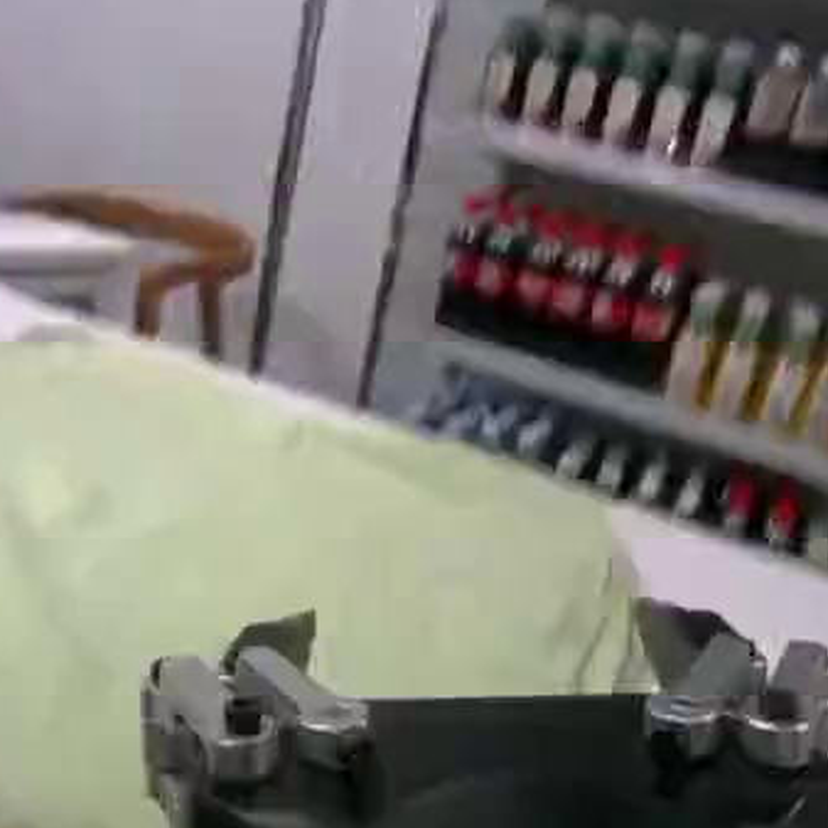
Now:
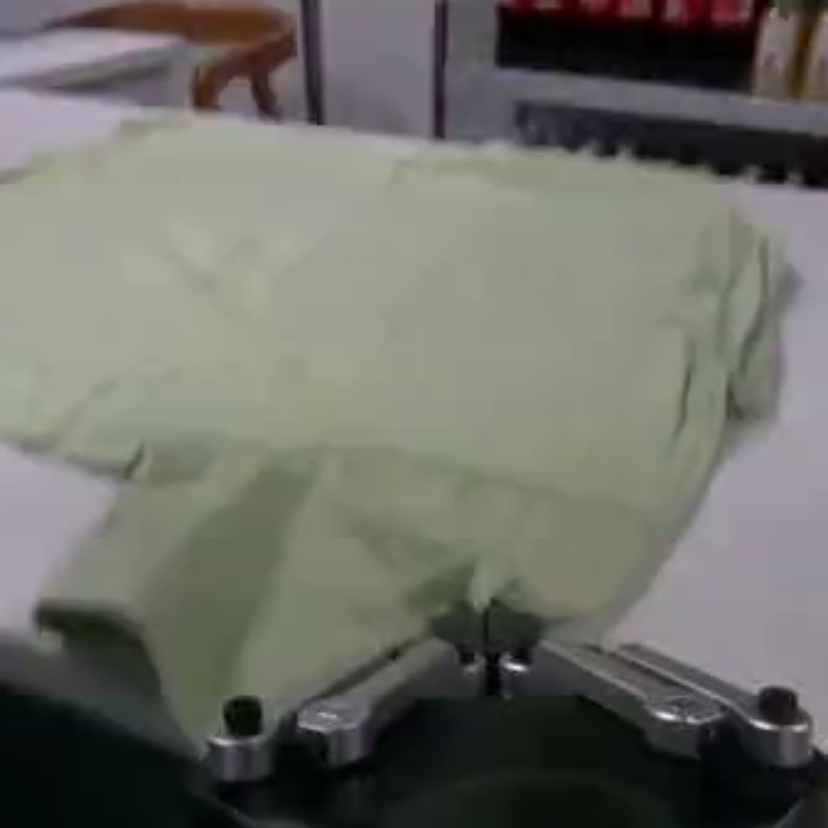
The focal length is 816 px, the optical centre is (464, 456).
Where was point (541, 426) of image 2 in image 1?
hidden
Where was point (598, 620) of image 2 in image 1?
out of view
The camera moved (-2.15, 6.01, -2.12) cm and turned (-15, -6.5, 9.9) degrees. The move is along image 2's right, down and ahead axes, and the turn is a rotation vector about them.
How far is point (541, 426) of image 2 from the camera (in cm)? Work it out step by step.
Match in image 1: hidden, so can't triangulate
Estimated depth ≈ 34.3 cm
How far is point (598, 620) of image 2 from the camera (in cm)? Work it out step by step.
Match in image 1: out of view, so can't triangulate
Estimated depth ≈ 25.2 cm
